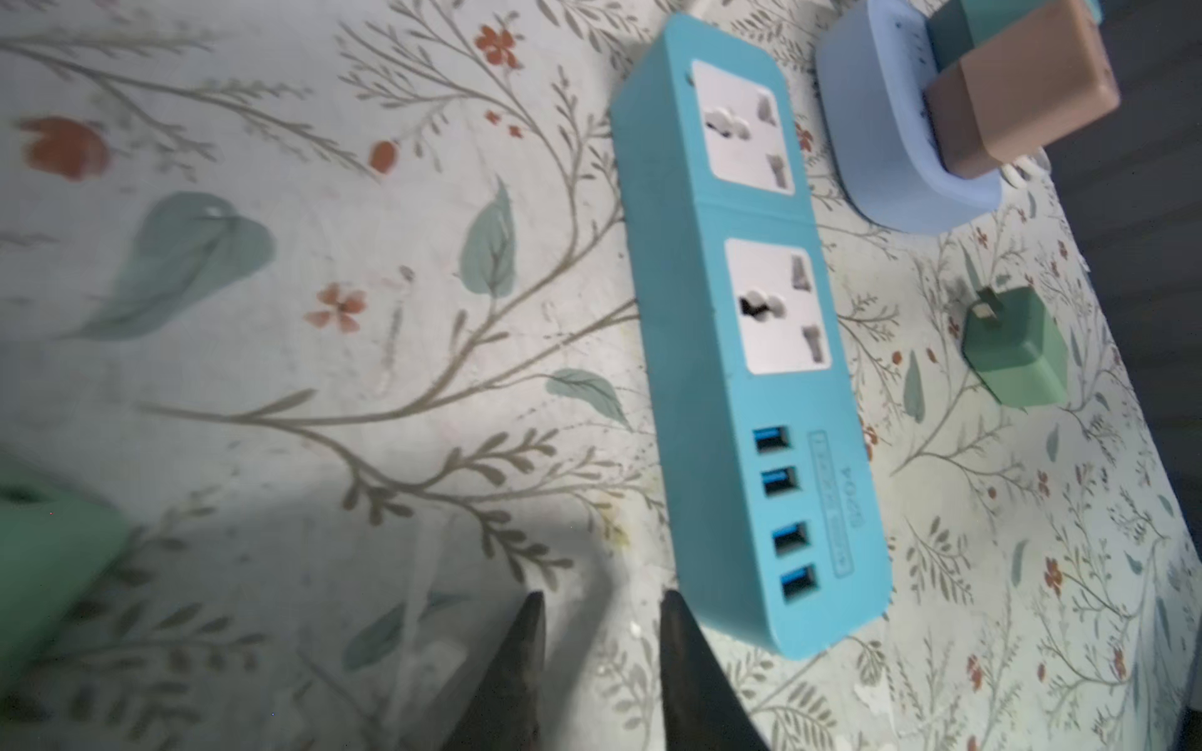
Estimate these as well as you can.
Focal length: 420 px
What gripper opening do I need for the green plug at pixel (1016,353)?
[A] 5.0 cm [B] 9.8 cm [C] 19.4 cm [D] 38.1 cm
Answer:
A
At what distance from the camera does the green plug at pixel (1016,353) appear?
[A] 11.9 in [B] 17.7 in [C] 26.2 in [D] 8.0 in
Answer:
D
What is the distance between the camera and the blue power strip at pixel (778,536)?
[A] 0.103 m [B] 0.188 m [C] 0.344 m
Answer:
A
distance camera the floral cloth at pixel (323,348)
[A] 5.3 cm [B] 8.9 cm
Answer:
B
